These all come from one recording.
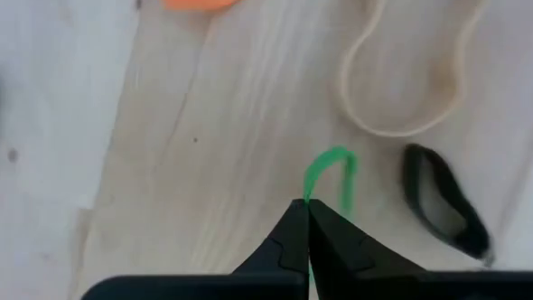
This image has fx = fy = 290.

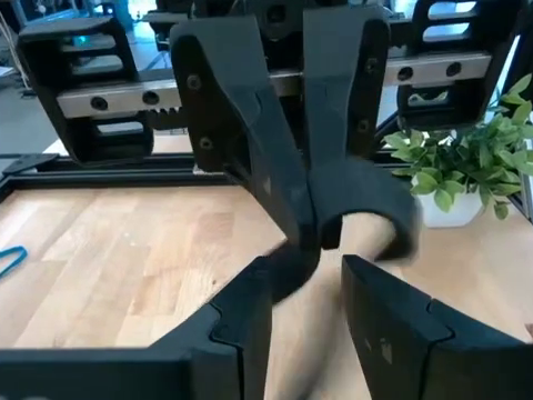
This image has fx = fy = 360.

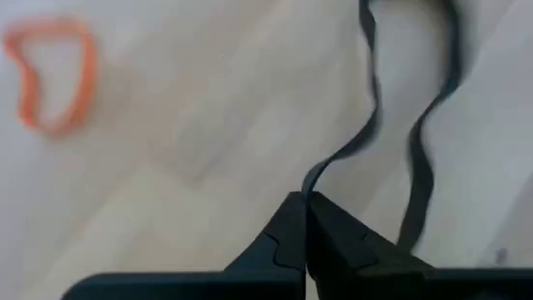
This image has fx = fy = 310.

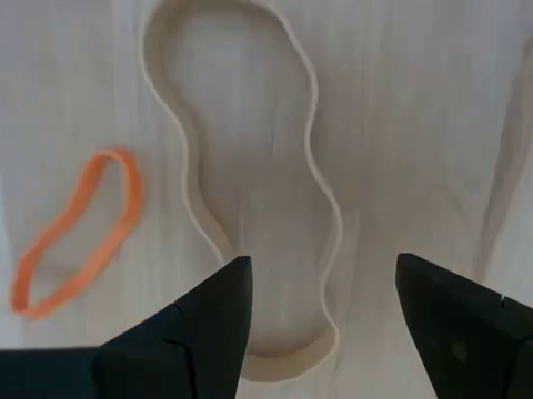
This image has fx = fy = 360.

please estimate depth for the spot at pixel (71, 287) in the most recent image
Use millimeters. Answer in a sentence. Its depth is about 154 mm.
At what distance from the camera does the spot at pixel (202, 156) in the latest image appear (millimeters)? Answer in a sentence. The spot at pixel (202, 156) in the latest image sits about 136 mm away.
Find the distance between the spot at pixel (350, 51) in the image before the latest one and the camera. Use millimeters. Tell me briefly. About 141 mm.
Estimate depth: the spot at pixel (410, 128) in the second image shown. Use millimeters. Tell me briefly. Maybe 164 mm.
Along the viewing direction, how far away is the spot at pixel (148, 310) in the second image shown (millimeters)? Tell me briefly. Around 354 mm.
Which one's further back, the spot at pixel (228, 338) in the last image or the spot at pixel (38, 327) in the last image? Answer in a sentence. The spot at pixel (38, 327) in the last image lies farther out.
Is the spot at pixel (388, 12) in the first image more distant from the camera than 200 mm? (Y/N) N
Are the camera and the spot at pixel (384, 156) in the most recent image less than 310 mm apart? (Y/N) Y
